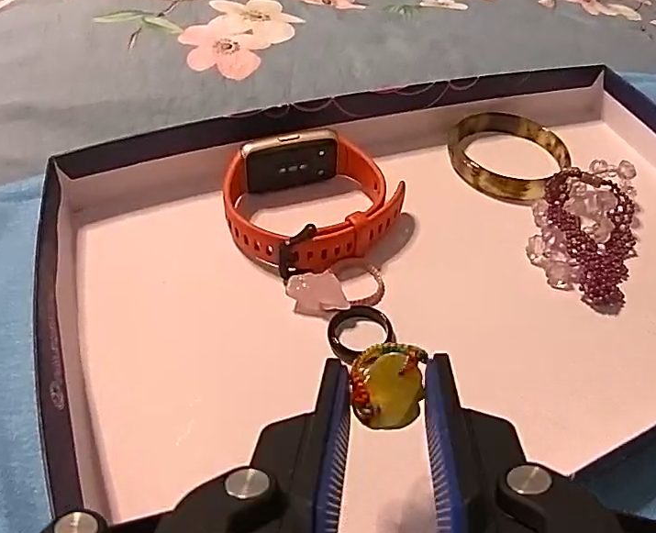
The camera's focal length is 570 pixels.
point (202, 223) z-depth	9.1 inches
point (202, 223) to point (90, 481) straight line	4.6 inches
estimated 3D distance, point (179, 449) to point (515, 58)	18.8 inches
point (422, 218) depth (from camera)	9.3 inches
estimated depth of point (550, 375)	7.2 inches
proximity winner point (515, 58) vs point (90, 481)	point (90, 481)
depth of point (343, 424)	4.0 inches
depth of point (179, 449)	6.5 inches
